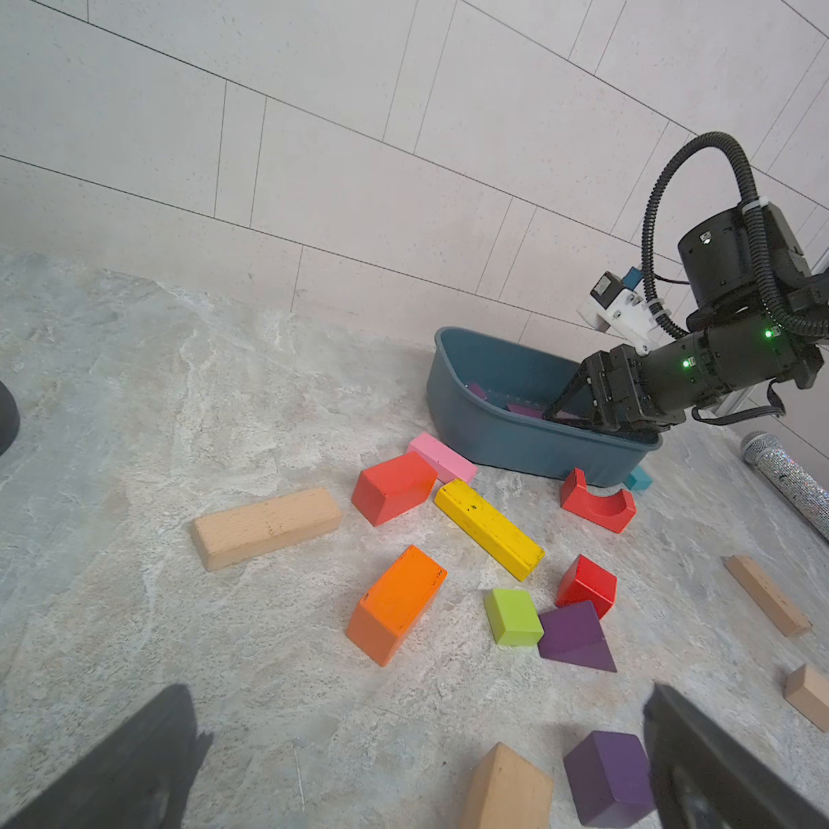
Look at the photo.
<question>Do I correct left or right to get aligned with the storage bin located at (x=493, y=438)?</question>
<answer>right</answer>
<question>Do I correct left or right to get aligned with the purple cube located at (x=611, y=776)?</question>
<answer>right</answer>
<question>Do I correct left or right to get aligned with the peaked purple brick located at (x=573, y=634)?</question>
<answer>right</answer>
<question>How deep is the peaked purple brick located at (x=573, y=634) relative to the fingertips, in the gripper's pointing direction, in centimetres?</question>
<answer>16.1</answer>
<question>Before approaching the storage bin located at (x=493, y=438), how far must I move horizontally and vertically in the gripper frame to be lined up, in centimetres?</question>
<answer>6.7 right and 12.4 down</answer>
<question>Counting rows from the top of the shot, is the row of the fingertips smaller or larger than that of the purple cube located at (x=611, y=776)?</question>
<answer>smaller</answer>
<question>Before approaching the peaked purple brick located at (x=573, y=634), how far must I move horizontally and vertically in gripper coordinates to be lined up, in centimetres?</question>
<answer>10.1 right and 17.2 down</answer>
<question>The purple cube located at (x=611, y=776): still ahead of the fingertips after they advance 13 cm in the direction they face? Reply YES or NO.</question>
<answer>NO</answer>
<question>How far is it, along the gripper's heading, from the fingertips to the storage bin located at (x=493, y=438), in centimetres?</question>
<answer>33.8</answer>
